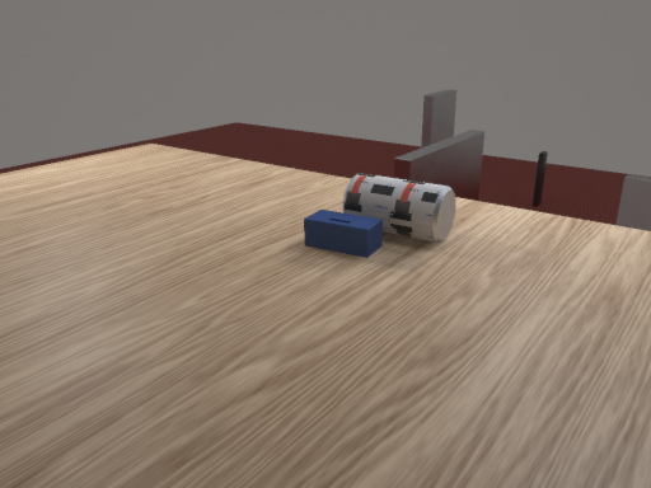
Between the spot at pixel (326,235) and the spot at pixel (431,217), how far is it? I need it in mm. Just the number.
119
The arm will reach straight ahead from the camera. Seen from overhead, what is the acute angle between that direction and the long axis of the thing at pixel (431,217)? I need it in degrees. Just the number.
58
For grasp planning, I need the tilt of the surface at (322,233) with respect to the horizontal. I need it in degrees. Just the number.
90
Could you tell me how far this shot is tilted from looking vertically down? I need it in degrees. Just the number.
69
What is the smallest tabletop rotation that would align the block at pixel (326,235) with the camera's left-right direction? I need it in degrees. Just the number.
28
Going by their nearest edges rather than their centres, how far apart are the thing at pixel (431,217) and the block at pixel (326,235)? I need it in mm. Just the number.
18
